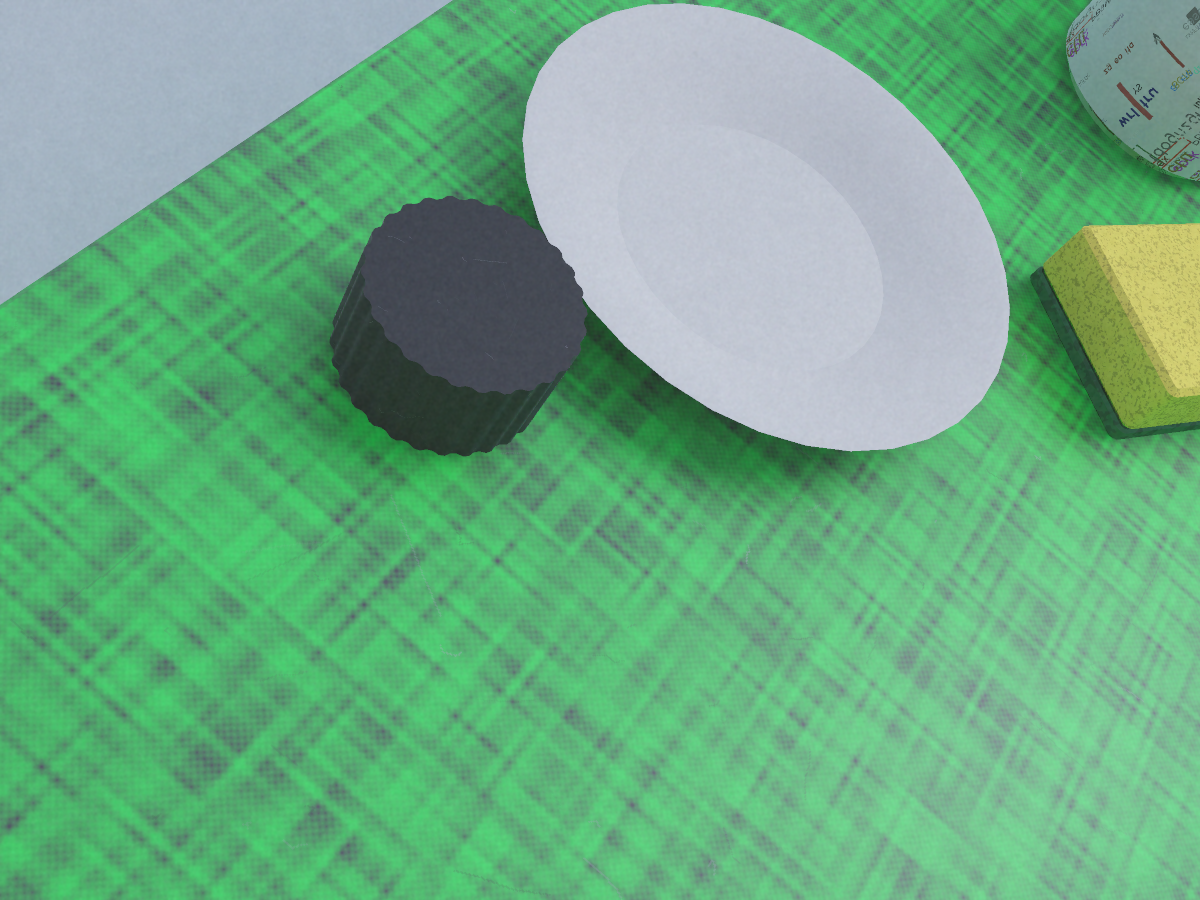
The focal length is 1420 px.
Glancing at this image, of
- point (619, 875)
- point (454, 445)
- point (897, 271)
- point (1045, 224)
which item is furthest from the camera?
point (1045, 224)

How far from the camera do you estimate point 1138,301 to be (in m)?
0.45

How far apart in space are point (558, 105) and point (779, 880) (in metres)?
0.22

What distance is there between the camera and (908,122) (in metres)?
0.47

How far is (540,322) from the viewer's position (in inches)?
13.73

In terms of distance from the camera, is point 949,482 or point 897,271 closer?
point 949,482

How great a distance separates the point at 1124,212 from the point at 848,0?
129 mm

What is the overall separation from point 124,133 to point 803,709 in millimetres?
972

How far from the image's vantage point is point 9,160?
1.11 metres

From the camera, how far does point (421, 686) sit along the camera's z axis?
323mm

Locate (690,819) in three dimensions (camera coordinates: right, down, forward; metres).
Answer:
(0.021, 0.087, 0.334)

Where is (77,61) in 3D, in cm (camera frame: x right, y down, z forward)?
(-43.6, -32.4, 118.0)

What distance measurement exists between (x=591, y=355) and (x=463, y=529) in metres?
0.07

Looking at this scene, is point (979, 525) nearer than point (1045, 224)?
Yes

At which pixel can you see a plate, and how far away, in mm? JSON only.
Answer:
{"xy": [766, 227], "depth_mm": 439}

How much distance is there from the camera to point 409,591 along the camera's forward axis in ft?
1.09

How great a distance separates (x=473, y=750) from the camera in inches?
12.62

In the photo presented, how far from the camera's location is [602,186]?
1.360 feet
